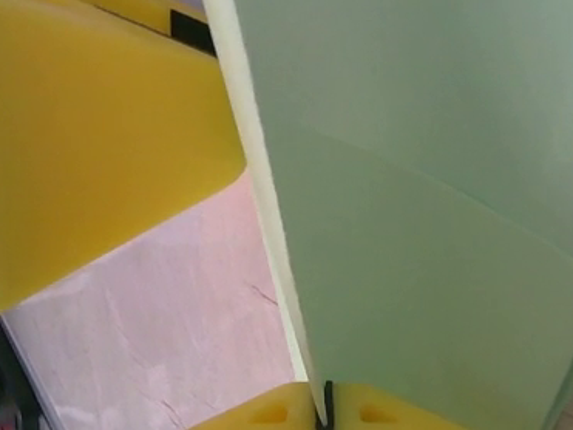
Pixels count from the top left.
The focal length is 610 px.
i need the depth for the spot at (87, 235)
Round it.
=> It's 3 in away.
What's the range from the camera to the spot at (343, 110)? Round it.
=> Close to 3 in.
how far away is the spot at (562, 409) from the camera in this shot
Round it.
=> Depth: 3 in.
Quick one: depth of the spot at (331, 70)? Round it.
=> The spot at (331, 70) sits about 3 in away.
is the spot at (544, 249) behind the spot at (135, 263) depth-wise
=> Nope
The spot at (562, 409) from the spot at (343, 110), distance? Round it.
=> It comes to 2 in.
